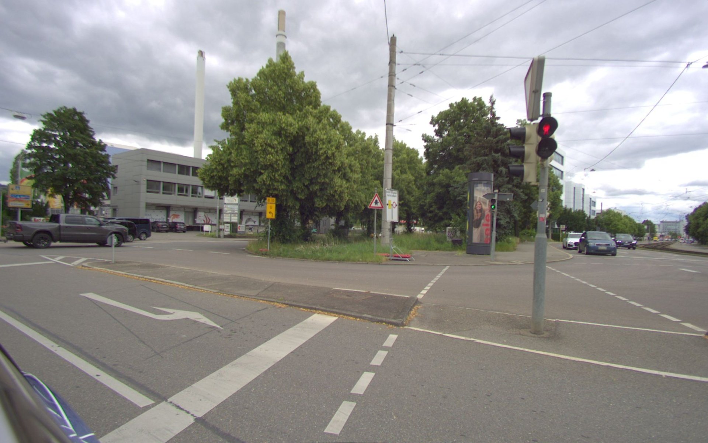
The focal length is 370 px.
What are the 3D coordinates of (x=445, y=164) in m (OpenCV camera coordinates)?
(10.55, -5.87, 39.88)

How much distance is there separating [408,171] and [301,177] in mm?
34204

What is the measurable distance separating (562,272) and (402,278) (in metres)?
6.29

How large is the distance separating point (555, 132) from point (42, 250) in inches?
998

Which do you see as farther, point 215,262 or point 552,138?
point 215,262

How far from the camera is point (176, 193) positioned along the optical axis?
61.6 m

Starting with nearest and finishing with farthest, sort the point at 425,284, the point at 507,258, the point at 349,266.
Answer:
the point at 425,284 → the point at 349,266 → the point at 507,258

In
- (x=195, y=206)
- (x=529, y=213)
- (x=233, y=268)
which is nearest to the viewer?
(x=233, y=268)

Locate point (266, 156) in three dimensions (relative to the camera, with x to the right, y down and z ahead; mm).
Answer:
(-5068, -3820, 22637)

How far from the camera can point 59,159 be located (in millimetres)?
33399

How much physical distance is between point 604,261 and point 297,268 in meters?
16.3

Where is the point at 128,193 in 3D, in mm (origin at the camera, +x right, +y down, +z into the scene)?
(-35238, -4095, 58925)

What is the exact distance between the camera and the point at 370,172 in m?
44.0

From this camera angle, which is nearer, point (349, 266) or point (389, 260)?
point (349, 266)

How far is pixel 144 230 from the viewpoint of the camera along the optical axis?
3331cm

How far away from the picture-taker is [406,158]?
5876cm

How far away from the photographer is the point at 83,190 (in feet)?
111

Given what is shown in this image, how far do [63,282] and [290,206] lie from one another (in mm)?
14963

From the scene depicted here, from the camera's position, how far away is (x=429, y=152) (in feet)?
133

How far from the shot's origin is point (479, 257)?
21495mm

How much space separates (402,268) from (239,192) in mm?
17512

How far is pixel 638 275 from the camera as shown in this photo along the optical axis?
41.4 ft

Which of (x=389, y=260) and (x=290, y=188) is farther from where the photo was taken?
(x=290, y=188)
